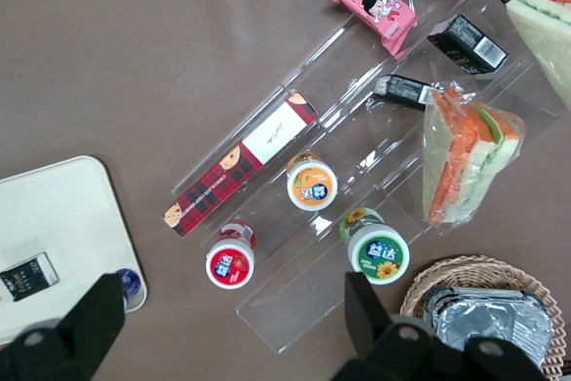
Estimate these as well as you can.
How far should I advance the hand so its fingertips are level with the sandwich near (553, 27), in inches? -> 8.7 inches.
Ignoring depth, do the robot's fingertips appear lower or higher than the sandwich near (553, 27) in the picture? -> Lower.
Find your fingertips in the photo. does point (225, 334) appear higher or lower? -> Lower.
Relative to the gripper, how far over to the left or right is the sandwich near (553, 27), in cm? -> Right 28.6 centimeters.
